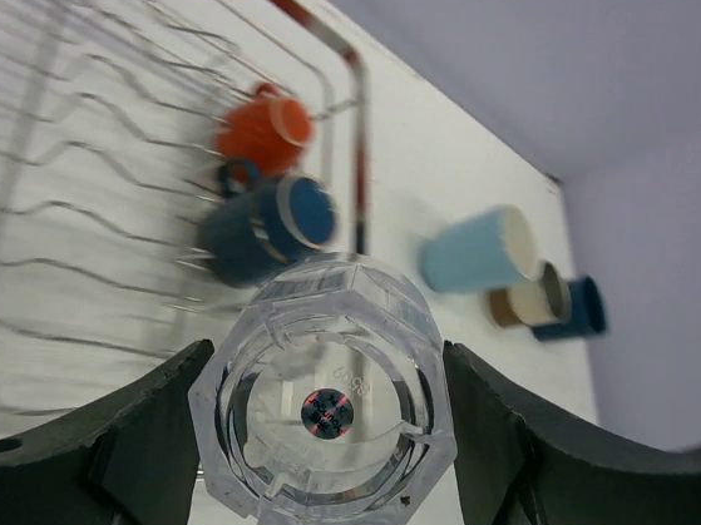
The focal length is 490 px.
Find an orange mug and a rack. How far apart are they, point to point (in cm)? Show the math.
Orange mug: at (267, 132), depth ~ 33.7 cm
Rack: at (89, 94), depth ~ 32.8 cm
Difference in the image plane ~ 12.2 cm
Depth difference = 33.7 - 32.8 = 0.9 cm
Total distance = sqrt(difference in the image plane**2 + depth difference**2) = sqrt(12.2**2 + 0.9**2) = 12.2 cm
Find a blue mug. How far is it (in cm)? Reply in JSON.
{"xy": [271, 226], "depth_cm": 28.8}
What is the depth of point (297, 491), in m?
0.119
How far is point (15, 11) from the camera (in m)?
0.306
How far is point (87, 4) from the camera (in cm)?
34.2
